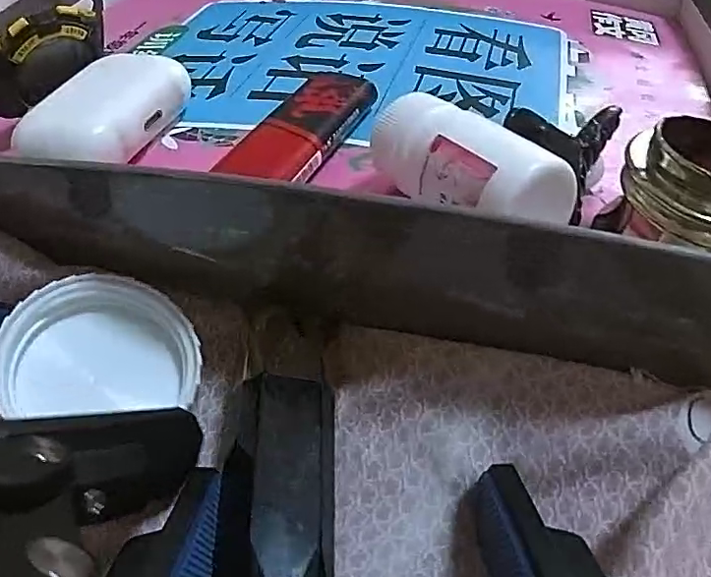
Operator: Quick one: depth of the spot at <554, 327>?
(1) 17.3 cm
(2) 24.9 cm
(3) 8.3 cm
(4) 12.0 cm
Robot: 4
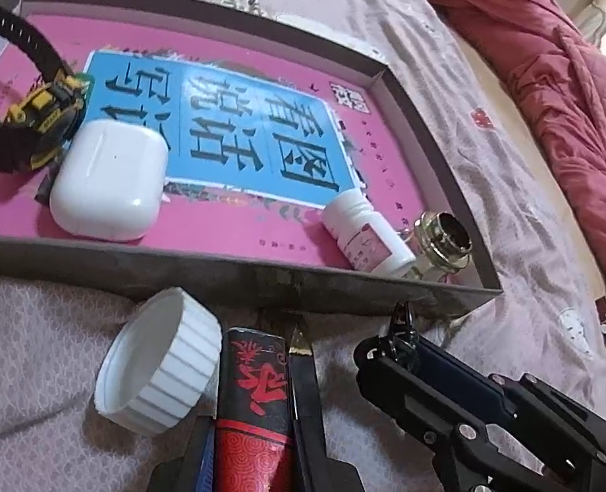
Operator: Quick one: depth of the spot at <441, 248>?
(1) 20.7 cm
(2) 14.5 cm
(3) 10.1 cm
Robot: 1
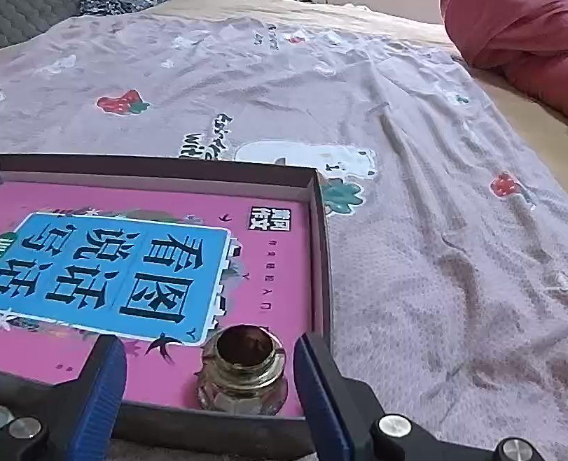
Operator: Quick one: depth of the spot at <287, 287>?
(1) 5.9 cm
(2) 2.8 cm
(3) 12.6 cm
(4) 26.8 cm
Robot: 4
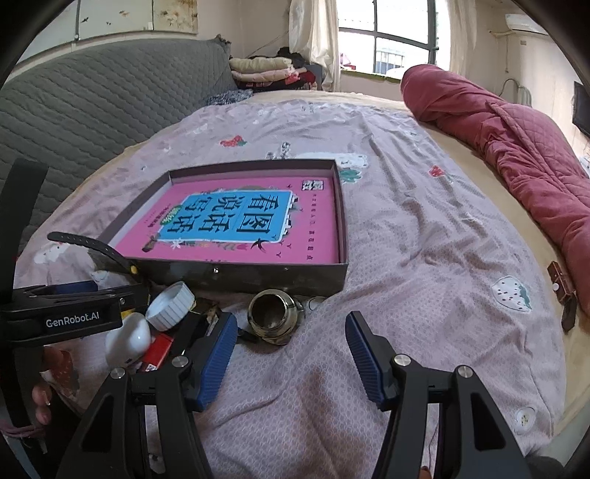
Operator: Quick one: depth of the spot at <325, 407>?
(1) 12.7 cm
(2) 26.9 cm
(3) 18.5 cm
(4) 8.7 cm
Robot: 1
